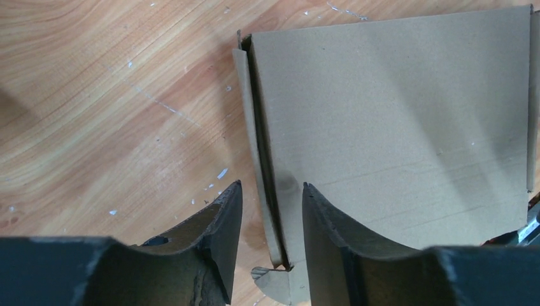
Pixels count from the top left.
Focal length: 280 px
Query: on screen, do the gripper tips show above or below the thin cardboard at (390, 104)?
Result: In the shot, the gripper tips are below the thin cardboard at (390, 104).
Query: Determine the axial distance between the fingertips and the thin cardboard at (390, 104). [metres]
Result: 0.048 metres from the fingertips.
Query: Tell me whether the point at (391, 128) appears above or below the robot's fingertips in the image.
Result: The point at (391, 128) appears above the robot's fingertips in the image.
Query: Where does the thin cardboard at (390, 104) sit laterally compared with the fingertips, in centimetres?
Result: My estimate is 7.1 centimetres right.
